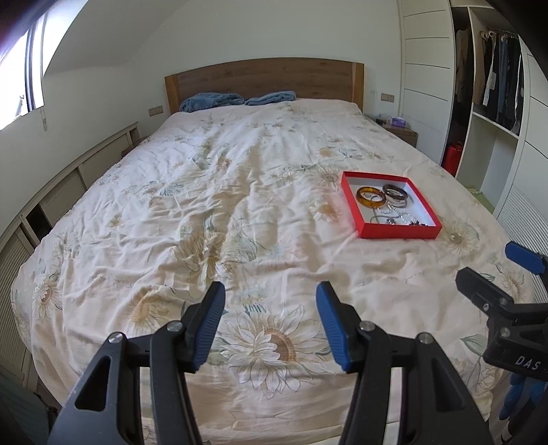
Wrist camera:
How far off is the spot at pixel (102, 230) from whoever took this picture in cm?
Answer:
approx. 43.1 cm
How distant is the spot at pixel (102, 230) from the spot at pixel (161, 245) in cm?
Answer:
approx. 25.4 cm
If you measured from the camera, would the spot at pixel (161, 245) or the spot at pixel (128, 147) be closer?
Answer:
the spot at pixel (161, 245)
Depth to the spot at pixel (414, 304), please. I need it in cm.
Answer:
approx. 25.1 cm
